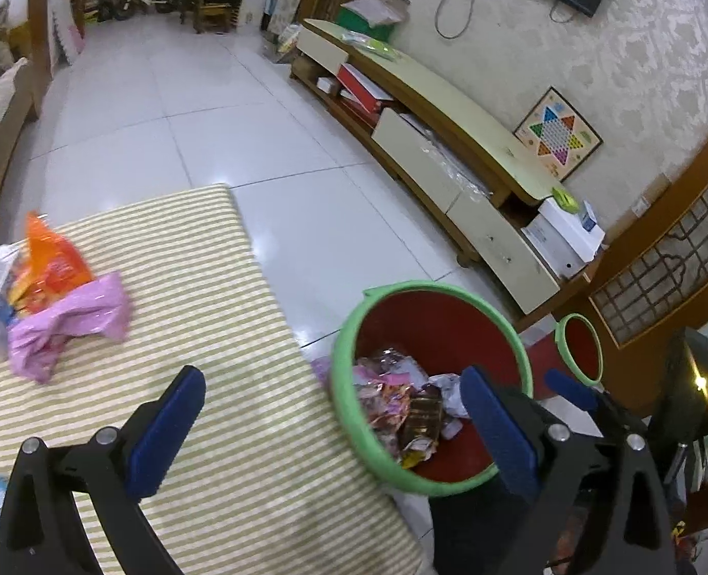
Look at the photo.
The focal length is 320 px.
**Along the viewing direction, how far away is the surface at (460,424)?**
I'd estimate 395 mm.

**How far is the surface at (433,243) from where the picture was taken?**
About 1147 mm from the camera.

**Depth estimate for the surface at (236,110), please.**
It's about 1240 mm away.

**Tell me the distance between the camera and the surface at (210,162).**
Around 1005 mm.

**I need to know: is the surface at (143,159) over 700 mm from the camera? (yes/no)**
Yes

**how far away is the surface at (436,24) from the camera in this shot**
Its depth is about 1118 mm.

**need distance the surface at (210,162) to the surface at (460,424)**
Close to 1117 mm.

